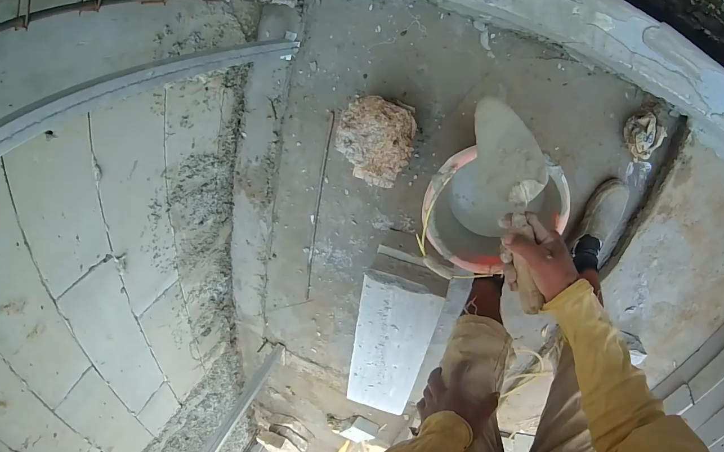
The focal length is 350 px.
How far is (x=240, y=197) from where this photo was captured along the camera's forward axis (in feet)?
3.544

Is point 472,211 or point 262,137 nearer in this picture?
point 472,211

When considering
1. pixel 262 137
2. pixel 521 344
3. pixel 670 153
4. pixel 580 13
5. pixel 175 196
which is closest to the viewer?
pixel 580 13

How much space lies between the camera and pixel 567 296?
0.349 metres

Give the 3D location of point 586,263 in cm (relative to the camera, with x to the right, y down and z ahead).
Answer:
(51.6, 10.3, 68.6)

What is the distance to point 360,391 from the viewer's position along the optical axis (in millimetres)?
1063

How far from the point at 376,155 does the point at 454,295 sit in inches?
23.53

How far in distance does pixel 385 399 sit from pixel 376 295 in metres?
0.455

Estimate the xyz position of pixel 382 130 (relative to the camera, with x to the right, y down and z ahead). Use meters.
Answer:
(0.037, -0.178, 0.628)

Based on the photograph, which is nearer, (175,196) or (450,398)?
(450,398)

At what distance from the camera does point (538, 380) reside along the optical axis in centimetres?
102.8

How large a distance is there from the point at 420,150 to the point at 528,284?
509mm

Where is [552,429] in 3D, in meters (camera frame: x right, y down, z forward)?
(0.297, 0.362, 0.449)

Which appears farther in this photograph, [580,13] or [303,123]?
[303,123]

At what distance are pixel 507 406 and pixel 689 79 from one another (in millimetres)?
1262

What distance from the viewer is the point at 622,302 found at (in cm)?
77.5

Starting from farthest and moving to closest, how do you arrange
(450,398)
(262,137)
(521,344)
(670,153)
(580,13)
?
(521,344), (262,137), (670,153), (450,398), (580,13)

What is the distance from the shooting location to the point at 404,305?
2.707 ft

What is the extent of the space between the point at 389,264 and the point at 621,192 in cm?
61.0

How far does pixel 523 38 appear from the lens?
1.993 ft

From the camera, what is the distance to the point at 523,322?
3.259ft

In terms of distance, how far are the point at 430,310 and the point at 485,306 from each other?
0.147 metres

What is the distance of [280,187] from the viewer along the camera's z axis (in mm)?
1055
